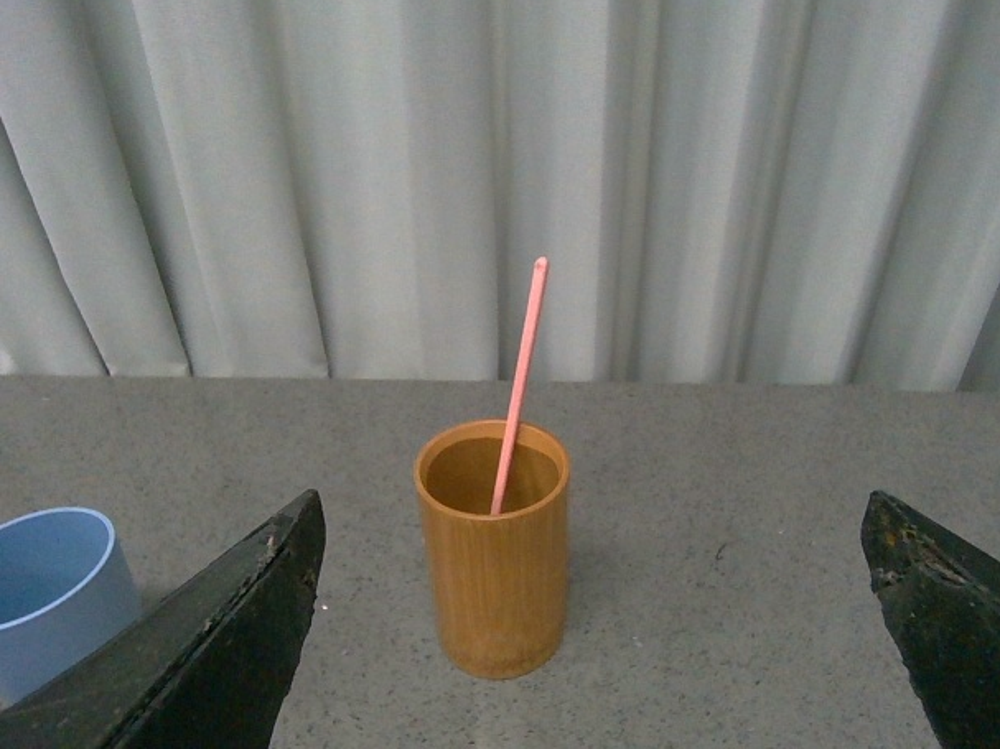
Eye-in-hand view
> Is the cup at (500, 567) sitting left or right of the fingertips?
Confirmed: left.
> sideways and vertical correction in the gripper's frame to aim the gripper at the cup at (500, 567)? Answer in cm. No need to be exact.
The gripper should go 2 cm left and 18 cm down.
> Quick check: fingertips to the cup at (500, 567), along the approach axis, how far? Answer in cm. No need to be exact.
Around 16 cm forward.
